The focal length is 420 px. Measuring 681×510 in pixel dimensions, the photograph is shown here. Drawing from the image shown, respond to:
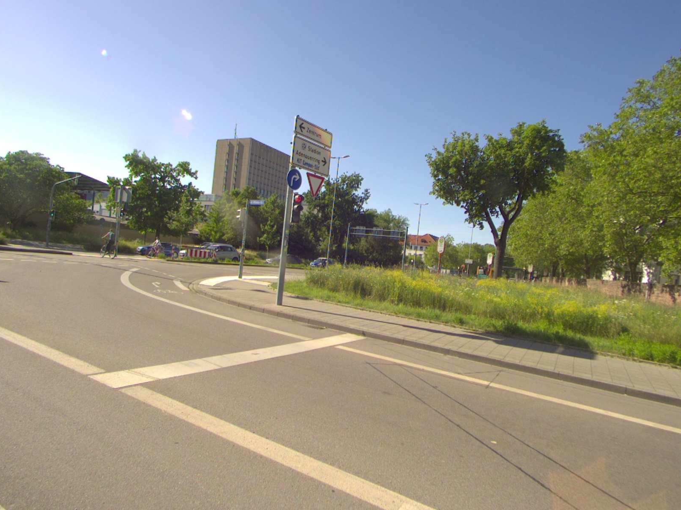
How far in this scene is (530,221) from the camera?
47658 mm

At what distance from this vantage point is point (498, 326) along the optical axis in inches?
448

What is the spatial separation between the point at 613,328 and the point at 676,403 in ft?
16.2

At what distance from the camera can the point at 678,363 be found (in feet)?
30.5

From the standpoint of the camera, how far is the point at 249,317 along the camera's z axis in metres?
10.2

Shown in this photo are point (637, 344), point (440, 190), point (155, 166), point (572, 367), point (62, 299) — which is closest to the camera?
point (572, 367)

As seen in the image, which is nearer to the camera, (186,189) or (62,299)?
(62,299)

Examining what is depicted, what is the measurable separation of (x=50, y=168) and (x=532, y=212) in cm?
5096

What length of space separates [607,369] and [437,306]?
5.57 meters

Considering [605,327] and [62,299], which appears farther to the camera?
[605,327]

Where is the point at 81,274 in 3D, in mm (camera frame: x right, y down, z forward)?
(-9024, 656, 14317)

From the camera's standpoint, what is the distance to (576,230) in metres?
41.2

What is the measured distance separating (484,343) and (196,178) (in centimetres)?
5224

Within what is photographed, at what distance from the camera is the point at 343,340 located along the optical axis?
8753 millimetres

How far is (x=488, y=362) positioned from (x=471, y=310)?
503 cm

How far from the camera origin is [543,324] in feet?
37.6

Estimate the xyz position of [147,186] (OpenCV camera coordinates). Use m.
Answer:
(-22.89, -7.76, 49.29)

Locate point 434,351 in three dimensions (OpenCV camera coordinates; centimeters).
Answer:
(196, 194, 882)

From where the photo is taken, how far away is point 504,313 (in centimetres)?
1269

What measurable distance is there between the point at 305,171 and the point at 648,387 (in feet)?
34.6

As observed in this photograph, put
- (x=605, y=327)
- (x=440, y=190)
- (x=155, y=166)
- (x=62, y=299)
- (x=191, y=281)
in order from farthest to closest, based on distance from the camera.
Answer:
(x=155, y=166), (x=440, y=190), (x=191, y=281), (x=605, y=327), (x=62, y=299)

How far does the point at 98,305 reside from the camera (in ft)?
29.8

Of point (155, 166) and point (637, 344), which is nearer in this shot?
point (637, 344)
